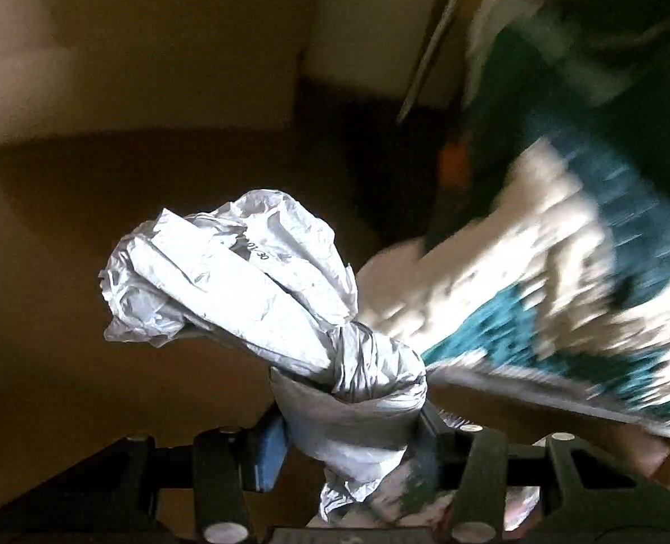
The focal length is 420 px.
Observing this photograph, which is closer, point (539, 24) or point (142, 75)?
point (539, 24)

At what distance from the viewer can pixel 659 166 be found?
243mm

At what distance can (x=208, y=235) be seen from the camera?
0.379 feet

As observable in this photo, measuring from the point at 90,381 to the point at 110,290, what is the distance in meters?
0.50

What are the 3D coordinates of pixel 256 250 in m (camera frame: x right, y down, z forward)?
(-0.024, -0.007, 0.129)

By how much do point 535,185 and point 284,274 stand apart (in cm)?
15.8

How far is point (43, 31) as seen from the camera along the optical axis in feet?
1.60

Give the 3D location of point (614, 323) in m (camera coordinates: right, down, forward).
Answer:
(0.190, 0.032, 0.240)

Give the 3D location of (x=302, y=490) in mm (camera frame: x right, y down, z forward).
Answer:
(-42, 264, 462)

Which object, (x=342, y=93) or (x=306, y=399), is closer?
(x=306, y=399)

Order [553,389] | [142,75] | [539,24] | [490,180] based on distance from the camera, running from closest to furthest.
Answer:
[490,180] → [539,24] → [553,389] → [142,75]

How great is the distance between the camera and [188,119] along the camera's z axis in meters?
0.71

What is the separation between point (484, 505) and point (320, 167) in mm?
679

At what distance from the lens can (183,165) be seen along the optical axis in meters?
0.69

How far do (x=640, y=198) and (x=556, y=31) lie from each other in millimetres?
213

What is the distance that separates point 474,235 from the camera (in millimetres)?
222

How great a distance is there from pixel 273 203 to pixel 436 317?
0.458 feet

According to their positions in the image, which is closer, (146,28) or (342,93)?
(146,28)

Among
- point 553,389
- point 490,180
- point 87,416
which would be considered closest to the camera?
point 490,180

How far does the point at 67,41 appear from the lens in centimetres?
51.9

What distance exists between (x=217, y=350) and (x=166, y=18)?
507 mm

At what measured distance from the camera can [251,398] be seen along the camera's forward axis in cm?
51.7

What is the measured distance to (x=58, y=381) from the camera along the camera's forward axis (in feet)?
1.62
